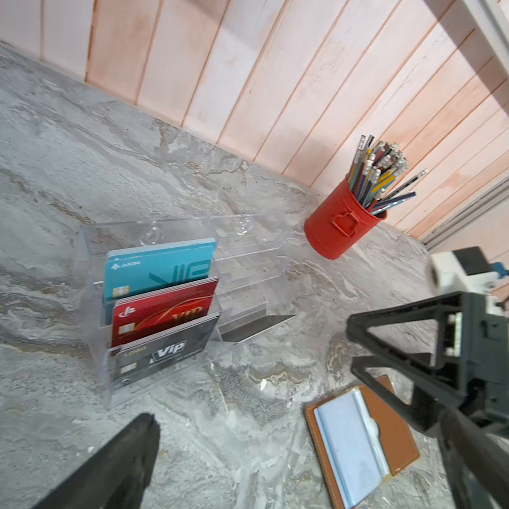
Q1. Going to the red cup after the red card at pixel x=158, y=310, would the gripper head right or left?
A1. Right

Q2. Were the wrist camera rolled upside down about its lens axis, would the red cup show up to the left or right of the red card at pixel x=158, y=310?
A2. Left

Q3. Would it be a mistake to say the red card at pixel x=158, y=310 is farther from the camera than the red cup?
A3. Yes

